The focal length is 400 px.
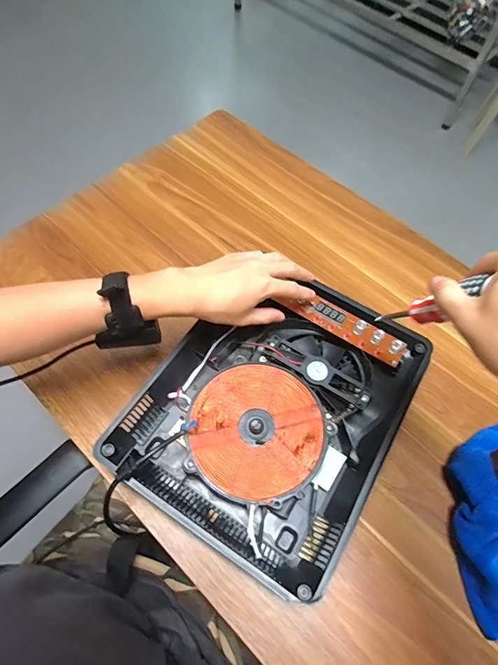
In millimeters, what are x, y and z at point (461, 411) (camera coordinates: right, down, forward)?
(279, 103, 521)

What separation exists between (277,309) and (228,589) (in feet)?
1.026

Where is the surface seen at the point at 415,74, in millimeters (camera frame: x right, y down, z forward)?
(857, -1329, 2049)

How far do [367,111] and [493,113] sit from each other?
0.694m

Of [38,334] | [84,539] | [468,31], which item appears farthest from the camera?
[468,31]

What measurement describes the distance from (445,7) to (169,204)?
208.8 cm

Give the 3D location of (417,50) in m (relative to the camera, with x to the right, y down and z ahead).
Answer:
(0.848, -1.423, 2.003)

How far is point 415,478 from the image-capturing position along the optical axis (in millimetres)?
484

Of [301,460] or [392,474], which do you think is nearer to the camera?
[301,460]

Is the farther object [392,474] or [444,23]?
[444,23]

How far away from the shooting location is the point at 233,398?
46.4 centimetres

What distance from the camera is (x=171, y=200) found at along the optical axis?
0.677m

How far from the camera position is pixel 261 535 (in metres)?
0.421

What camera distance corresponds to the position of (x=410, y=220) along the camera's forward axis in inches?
90.09

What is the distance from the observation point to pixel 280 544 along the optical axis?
43.7 cm

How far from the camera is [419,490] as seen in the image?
1.575 feet

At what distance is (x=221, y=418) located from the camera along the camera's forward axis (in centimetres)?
45.5

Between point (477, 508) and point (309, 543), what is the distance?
0.186 metres

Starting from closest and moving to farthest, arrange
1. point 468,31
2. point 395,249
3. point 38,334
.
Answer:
1. point 38,334
2. point 395,249
3. point 468,31

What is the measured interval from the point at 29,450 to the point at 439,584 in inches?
28.66

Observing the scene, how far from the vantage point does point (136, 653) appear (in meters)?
0.331

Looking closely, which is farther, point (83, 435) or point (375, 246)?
point (375, 246)

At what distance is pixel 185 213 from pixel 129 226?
0.307 ft
